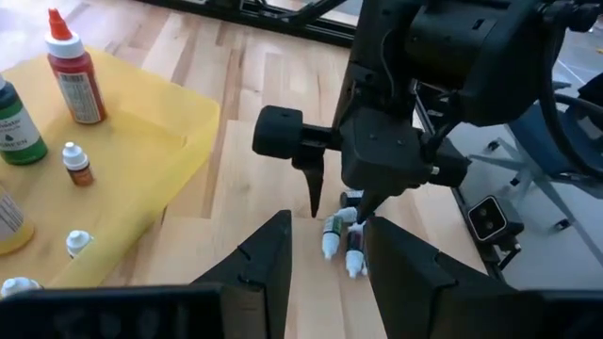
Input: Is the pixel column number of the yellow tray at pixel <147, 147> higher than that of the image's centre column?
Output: no
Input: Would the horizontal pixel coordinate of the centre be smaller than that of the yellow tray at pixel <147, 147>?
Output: no
